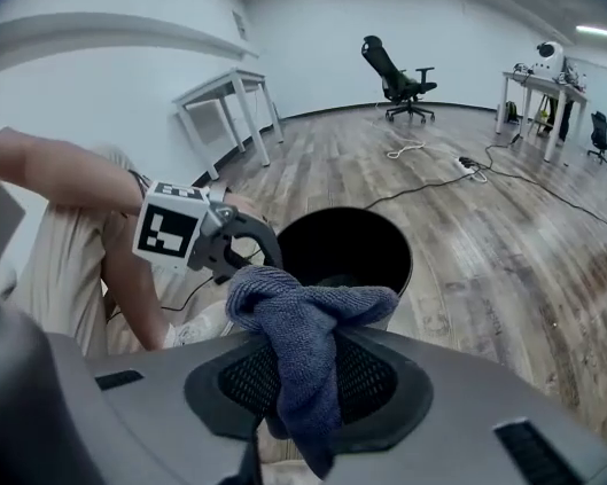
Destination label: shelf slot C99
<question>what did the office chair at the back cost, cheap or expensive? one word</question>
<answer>Unknown</answer>
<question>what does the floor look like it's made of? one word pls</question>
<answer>Wood</answer>
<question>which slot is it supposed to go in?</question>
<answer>Shelf slot C99</answer>
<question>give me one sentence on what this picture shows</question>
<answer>A gripper holds a blue-grey cloth by a round black bin on a wood-look floor, with a person sitting at the left and tables and office chairs further back.</answer>
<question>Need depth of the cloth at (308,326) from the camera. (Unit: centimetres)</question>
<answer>8.2</answer>
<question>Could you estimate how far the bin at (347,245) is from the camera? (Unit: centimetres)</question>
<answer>35.9</answer>
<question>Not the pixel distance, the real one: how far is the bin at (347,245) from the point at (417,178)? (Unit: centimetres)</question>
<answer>71.5</answer>
